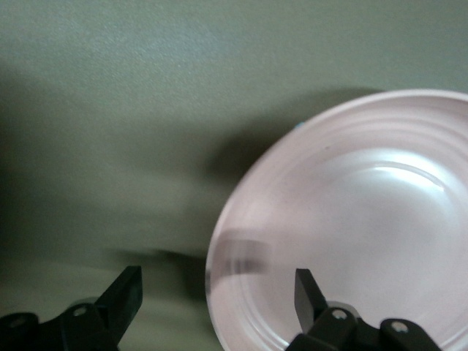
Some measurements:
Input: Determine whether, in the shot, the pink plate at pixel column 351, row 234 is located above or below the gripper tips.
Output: above
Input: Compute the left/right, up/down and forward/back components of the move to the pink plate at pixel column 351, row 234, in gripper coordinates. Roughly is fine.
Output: 8 cm right; 3 cm up; 1 cm forward
